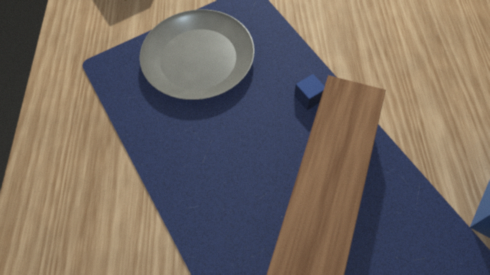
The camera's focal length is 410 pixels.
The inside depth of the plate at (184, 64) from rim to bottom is 0.014 meters.
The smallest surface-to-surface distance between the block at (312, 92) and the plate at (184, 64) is 0.065 meters.
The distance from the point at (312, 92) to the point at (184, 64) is 0.180 meters.
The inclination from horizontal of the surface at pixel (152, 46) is 29°.
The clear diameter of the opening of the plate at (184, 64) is 0.151 meters.
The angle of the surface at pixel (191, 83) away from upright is 90°.
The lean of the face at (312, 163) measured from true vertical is 90°.
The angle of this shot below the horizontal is 62°.
